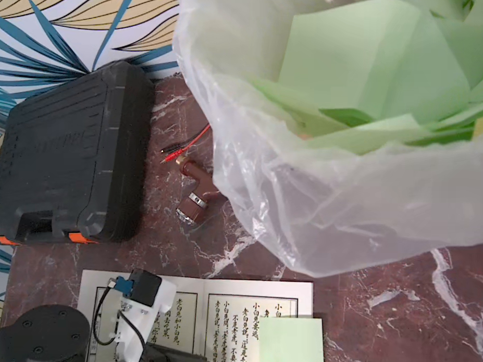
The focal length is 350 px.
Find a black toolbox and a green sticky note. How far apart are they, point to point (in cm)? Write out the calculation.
Black toolbox: pixel (68, 179), depth ≈ 57.2 cm
Green sticky note: pixel (290, 338), depth ≈ 40.5 cm
Offset across the image ≈ 38.5 cm
Depth offset = 57.2 - 40.5 = 16.7 cm
Distance = √(offset across the image² + depth offset²) = √(38.5² + 16.7²) = 42.0 cm
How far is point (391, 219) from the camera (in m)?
0.123
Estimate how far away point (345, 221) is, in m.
0.128
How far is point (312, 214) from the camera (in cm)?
12.9
